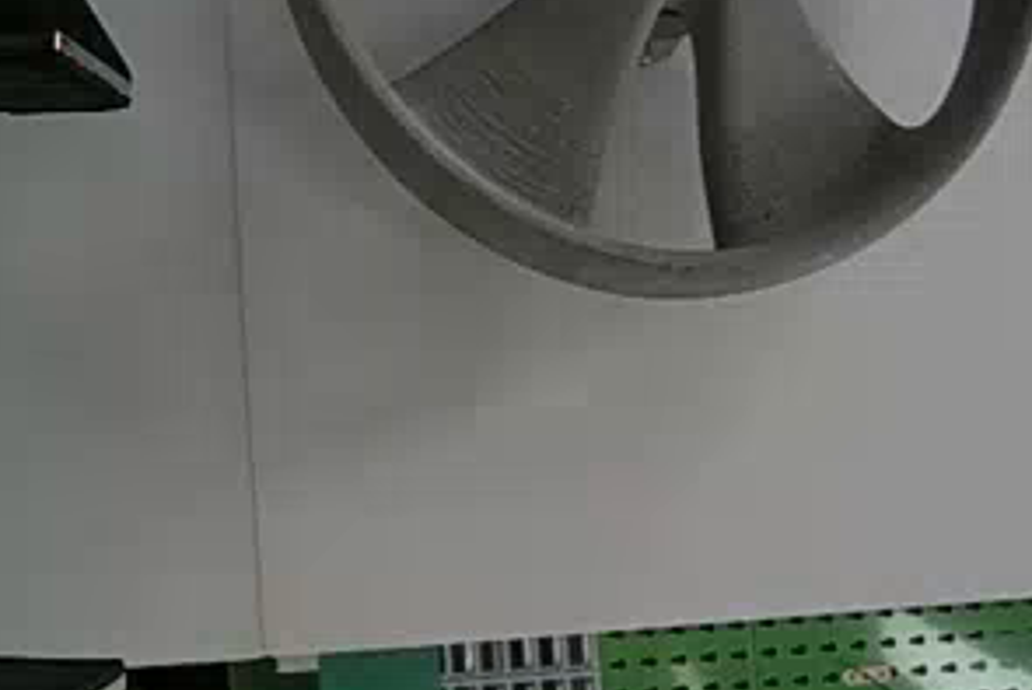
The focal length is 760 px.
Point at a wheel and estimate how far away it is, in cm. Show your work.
Location: (488, 127)
Opposite edges: (355, 127), (988, 127)
Size in the image = 988 - 355 = 633 px
Physical size ≈ 23.1 cm
Distance = focal length * physical size / size in the image = 760 * 23.1 / 633 = 27.7 cm
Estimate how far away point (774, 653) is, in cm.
122.0
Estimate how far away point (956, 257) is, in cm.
36.8
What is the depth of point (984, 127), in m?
0.276
